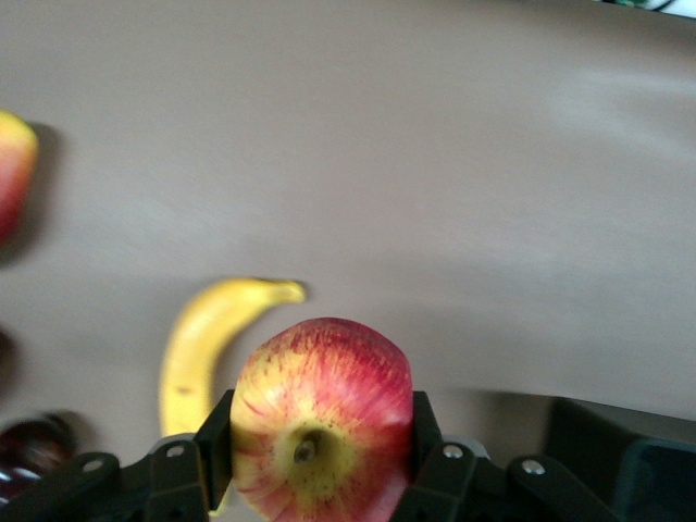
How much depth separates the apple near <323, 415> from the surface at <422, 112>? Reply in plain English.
The surface at <422, 112> is 211 millimeters farther back.
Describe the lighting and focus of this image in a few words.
Dim, soft lighting; slightly blurry
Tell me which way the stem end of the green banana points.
The banana is yellow, not green, and its stem end points to the right.
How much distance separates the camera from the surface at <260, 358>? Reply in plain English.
Approximately 140 millimeters.
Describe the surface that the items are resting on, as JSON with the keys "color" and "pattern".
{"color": "gray", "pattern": "plain"}
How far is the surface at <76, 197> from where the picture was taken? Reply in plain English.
Roughly 327 millimeters.
